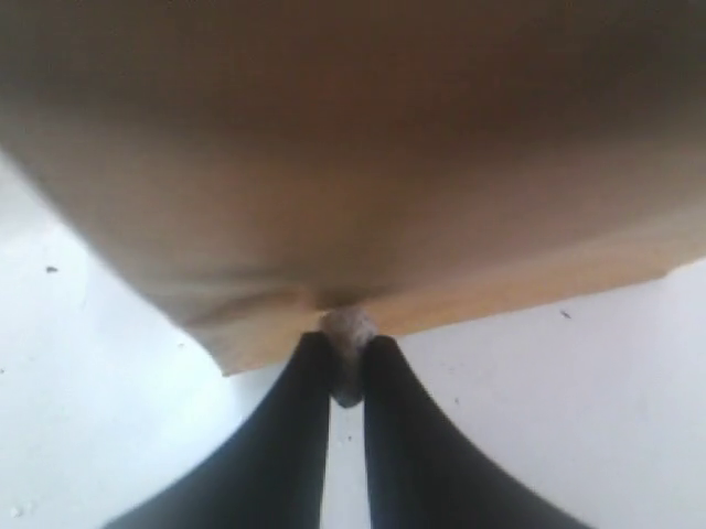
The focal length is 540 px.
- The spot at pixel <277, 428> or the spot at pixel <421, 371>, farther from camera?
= spot at pixel <421, 371>
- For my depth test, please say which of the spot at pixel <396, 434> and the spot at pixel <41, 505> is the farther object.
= spot at pixel <41, 505>
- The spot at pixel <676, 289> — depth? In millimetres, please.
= 175
